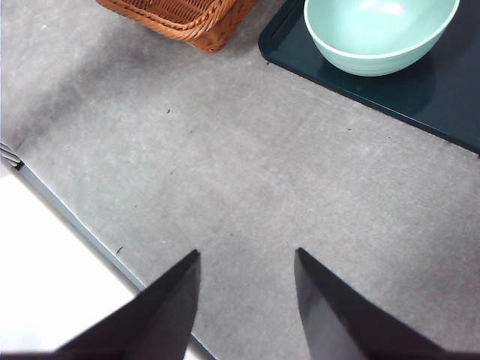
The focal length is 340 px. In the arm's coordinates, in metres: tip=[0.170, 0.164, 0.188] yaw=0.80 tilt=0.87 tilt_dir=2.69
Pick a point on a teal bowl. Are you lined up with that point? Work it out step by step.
Teal bowl: at (369, 37)
Where the gripper would land if it went straight down: (318, 303)
Gap right in the image ~ 0.071 m
Gap up in the image ~ 0.242 m
Image right, in the arm's axes = (cos(yaw), sin(yaw)) = (cos(0.80), sin(0.80)) = (0.697, 0.717)
Image up, in the arm's axes = (-sin(yaw), cos(yaw)) = (-0.717, 0.697)
Move = gap right * image right + gap up * image up = 0.071 * (0.697, 0.717) + 0.242 * (-0.717, 0.697) = (-0.124, 0.220) m
New position = tip + move = (0.170, 0.164) + (-0.124, 0.220) = (0.046, 0.384) m
Distance to move = sqrt((-0.124)**2 + 0.220**2) = 0.253 m
Lined up (within 0.02 m)? 0.253 >= 0.02, so no
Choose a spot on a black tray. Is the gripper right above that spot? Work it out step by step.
Black tray: at (432, 95)
Where the gripper would land if it went straight down: (318, 303)
Gap right in the image ~ 0.113 m
Gap up in the image ~ 0.167 m
Image right, in the arm's axes = (cos(yaw), sin(yaw)) = (cos(0.80), sin(0.80)) = (0.697, 0.717)
Image up, in the arm's axes = (-sin(yaw), cos(yaw)) = (-0.717, 0.697)
Move = gap right * image right + gap up * image up = 0.113 * (0.697, 0.717) + 0.167 * (-0.717, 0.697) = (-0.041, 0.197) m
New position = tip + move = (0.170, 0.164) + (-0.041, 0.197) = (0.129, 0.361) m
Distance to move = sqrt((-0.041)**2 + 0.197**2) = 0.201 m
Lined up (within 0.02 m)? 0.201 >= 0.02, so no
